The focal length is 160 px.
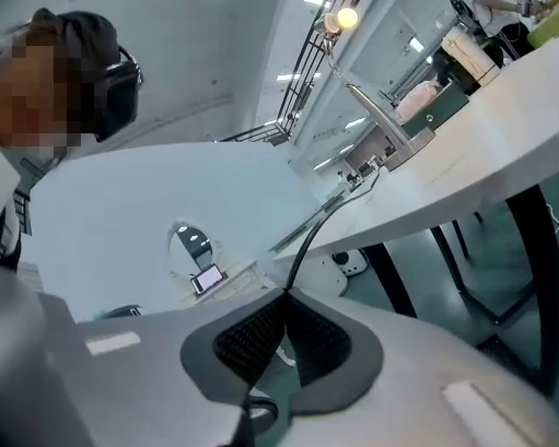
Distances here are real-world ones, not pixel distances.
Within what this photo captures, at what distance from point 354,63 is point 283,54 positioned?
356.6cm

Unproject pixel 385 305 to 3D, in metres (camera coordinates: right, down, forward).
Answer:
(0.677, 0.549, 0.911)

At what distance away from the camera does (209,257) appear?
1748 millimetres

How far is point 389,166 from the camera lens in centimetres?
33.8

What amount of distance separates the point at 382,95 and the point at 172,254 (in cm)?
376.4

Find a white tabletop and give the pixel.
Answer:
[513,140]

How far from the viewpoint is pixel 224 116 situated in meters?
5.668

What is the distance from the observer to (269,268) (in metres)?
1.884

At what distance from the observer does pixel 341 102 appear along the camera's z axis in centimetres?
320.1

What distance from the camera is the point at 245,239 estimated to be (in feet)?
6.236

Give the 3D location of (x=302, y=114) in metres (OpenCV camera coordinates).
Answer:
(0.520, -2.584, 3.407)

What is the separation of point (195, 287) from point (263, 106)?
6847 millimetres

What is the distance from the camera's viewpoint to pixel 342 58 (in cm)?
196.0

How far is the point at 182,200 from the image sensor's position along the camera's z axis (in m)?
1.808

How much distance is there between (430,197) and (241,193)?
2074 millimetres

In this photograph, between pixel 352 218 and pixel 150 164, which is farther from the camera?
pixel 150 164

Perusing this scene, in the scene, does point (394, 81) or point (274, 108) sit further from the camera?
point (274, 108)

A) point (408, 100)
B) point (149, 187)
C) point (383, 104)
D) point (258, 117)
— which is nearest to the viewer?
point (408, 100)
